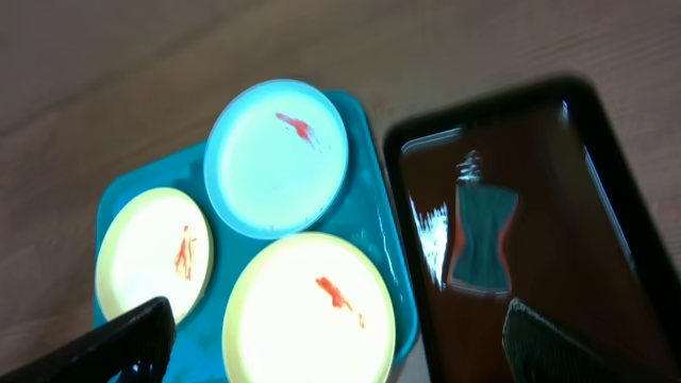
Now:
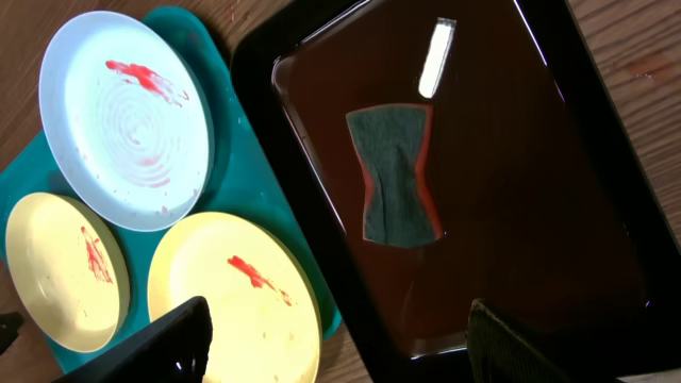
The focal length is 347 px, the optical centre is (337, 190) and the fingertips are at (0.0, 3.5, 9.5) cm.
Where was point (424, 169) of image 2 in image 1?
[506, 238]
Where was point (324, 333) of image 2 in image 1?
[395, 356]
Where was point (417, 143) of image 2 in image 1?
[507, 215]
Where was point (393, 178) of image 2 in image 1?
[487, 237]
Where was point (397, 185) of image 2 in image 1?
[489, 242]
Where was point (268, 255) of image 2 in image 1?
[357, 280]
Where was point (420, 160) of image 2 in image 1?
[504, 229]
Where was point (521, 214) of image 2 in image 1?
[575, 289]
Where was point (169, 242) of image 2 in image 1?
[269, 252]
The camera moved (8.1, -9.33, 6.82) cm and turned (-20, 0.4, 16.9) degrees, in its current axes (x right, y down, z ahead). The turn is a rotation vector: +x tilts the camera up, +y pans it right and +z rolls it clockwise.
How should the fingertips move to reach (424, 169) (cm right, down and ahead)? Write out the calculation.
In image 1: (506, 238)
Lens distortion: small
Corrected for the turn = (506, 238) rotated by (20, -0.4, -16.9) degrees = (498, 64)
Disparity in y = 64 - 169 = -105 px
Pixels from centre = 64 - 190 = -126 px
Depth = (focal length * move down - pixels from centre * move ahead) / disparity = (347 * (-9.33) - (-126) * 6.82) / (-105) = (-3237.51 - (-859.32)) / (-105) = -2378.19 / (-105) = 22.6 cm
Right of the camera = (x - centre x) * depth / focal length = (424 - 337) * 22.6 / 347 = 5.7 cm
Down from the camera = (y - centre y) * depth / focal length = (169 - 190) * 22.6 / 347 = -1.4 cm
Offset = (right, down, depth) - fingertips = (5.7, -1.4, 22.6) - (0.0, 3.5, 9.5) = (5.7, -4.9, 13.1) cm
If I closed now, would that point be between the fingertips? no
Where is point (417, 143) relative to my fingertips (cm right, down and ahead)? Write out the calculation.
In image 1: (507, 215)
Lens distortion: small
Corrected for the turn = (507, 215) rotated by (20, -0.4, -16.9) degrees = (496, 39)
Disparity in y = 39 - 143 = -104 px
Pixels from centre = 39 - 190 = -151 px
Depth = (focal length * move down - pixels from centre * move ahead) / disparity = (347 * (-9.33) - (-151) * 6.82) / (-104) = (-3237.51 - (-1029.82)) / (-104) = -2207.69 / (-104) = 21.2 cm
Right of the camera = (x - centre x) * depth / focal length = (417 - 337) * 21.2 / 347 = 4.9 cm
Down from the camera = (y - centre y) * depth / focal length = (143 - 190) * 21.2 / 347 = -2.9 cm
Offset = (right, down, depth) - fingertips = (4.9, -2.9, 21.2) - (0.0, 3.5, 9.5) = (4.9, -6.4, 11.7) cm
If I closed now, would that point be between the fingertips? no
